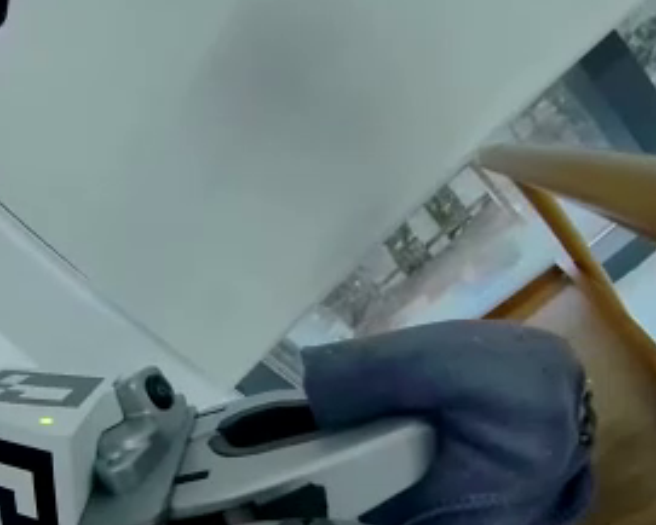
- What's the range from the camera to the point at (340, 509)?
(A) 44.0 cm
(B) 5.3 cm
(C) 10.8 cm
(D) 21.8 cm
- (C)
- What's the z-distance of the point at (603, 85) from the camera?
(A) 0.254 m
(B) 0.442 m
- (B)
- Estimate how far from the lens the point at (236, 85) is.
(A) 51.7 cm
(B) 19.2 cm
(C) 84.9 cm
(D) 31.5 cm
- (A)
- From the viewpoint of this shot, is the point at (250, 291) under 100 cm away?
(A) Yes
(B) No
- (A)
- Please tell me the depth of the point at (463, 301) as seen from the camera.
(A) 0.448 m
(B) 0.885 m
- (B)
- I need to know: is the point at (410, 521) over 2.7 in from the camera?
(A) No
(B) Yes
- (B)
